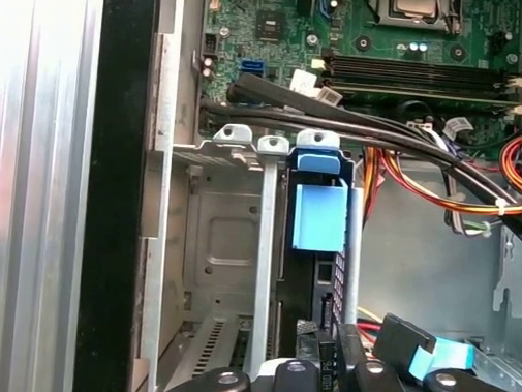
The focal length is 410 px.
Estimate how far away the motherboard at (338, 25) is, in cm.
31.9
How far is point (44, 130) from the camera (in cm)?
31.1
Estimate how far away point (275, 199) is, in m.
0.171
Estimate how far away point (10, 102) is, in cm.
31.0
